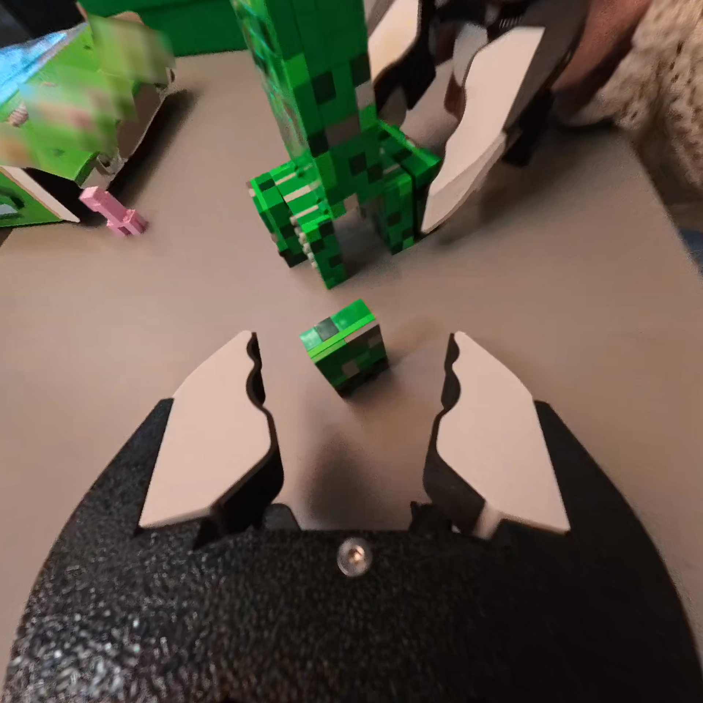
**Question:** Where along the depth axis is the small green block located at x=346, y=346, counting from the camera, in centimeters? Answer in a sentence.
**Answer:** The depth is 12.4 centimetres.

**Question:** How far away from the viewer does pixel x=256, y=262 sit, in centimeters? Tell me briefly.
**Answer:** 22.3 centimetres.

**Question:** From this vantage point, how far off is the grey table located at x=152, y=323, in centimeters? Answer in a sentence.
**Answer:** That's 21.7 centimetres.

